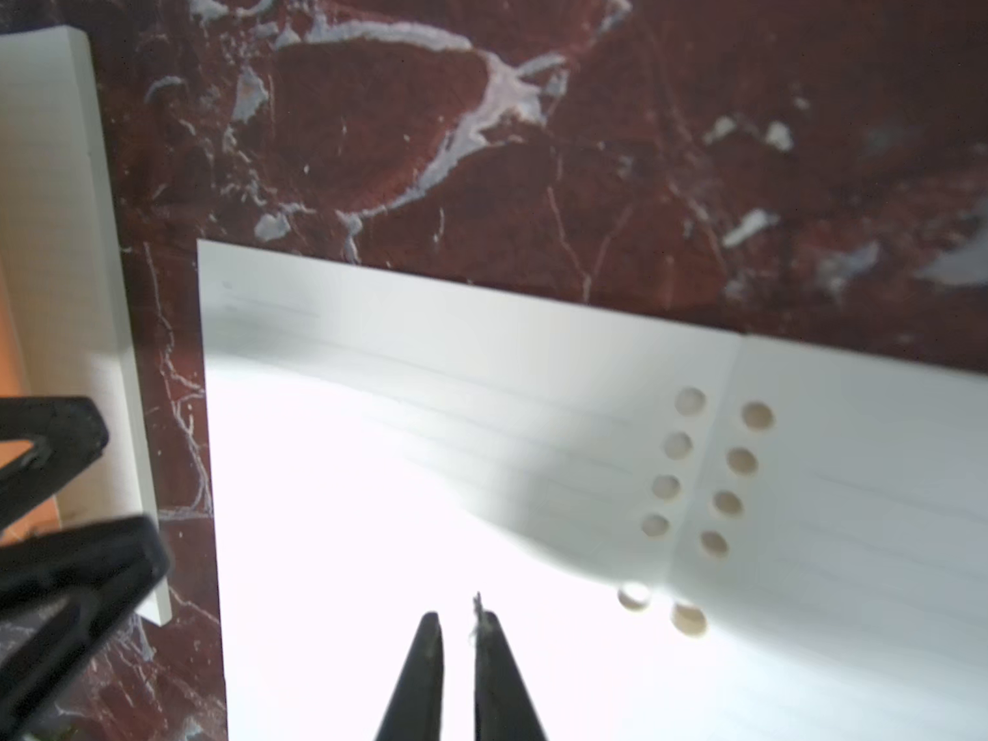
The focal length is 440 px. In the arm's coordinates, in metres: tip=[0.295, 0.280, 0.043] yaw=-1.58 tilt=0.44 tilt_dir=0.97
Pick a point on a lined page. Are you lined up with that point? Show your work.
Lined page: at (442, 429)
Going straight down, the gripper lands at: (499, 552)
Error right in the picture ≈ -0.017 m
Error up in the picture ≈ 0.032 m
Picture right, in the arm's axes = (cos(yaw), sin(yaw)) = (cos(-1.58), sin(-1.58)) = (-0.009, -1.000)
Picture up, in the arm's axes = (-sin(yaw), cos(yaw)) = (1.000, -0.009)
Move = error right * picture right + error up * picture up = -0.017 * (-0.009, -1.000) + 0.032 * (1.000, -0.009) = (0.032, 0.017) m
Goal = tip + move = (0.295, 0.280) + (0.032, 0.017) = (0.327, 0.297) m
Distance to move = sqrt(0.032^2 + 0.017^2) = 0.036 m
Lined up (within 0.02 m)? 0.036 >= 0.02, so no
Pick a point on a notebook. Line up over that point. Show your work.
Notebook: at (767, 540)
Going straight down, the gripper lands at: (499, 552)
Error right in the picture ≈ 0.062 m
Error up in the picture ≈ 0.018 m
Picture right, in the arm's axes = (cos(yaw), sin(yaw)) = (cos(-1.58), sin(-1.58)) = (-0.009, -1.000)
Picture up, in the arm's axes = (-sin(yaw), cos(yaw)) = (1.000, -0.009)
Move = error right * picture right + error up * picture up = 0.062 * (-0.009, -1.000) + 0.018 * (1.000, -0.009) = (0.017, -0.062) m
Goal = tip + move = (0.295, 0.280) + (0.017, -0.062) = (0.312, 0.218) m
Distance to move = sqrt(0.017^2 + (-0.062)^2) = 0.064 m
Lined up before the move (within 0.02 m)? 0.064 >= 0.02, so no
